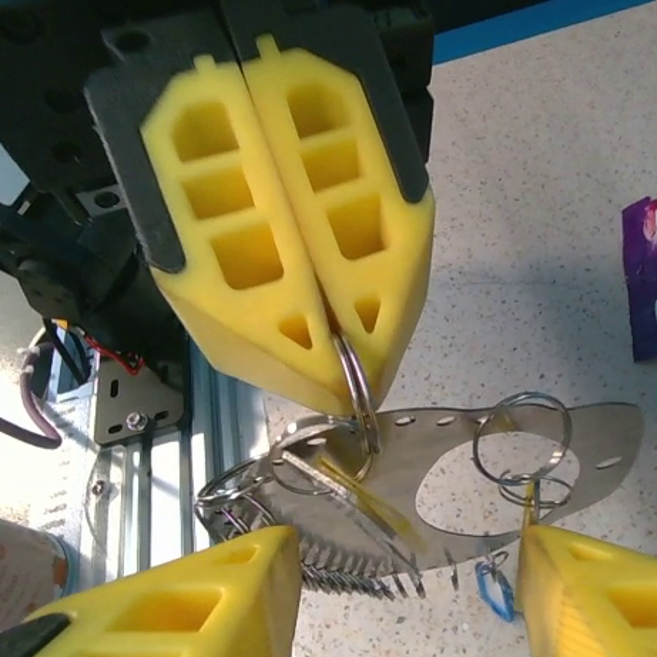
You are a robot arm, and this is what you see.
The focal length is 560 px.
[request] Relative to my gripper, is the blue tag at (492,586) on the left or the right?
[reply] right
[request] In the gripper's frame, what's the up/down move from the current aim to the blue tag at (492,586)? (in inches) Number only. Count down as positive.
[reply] 7.3
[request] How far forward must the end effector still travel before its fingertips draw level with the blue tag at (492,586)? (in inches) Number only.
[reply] 6.0
